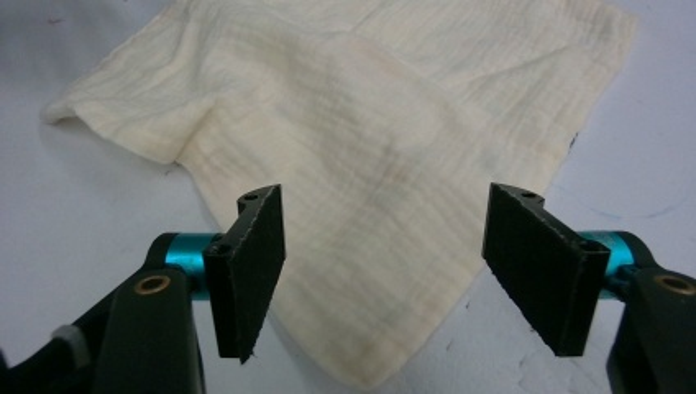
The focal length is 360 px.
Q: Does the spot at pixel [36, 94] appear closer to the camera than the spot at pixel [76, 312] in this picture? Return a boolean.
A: false
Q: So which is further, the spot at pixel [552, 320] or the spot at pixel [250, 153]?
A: spot at pixel [250, 153]
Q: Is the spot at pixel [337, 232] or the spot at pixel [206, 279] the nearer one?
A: spot at pixel [206, 279]
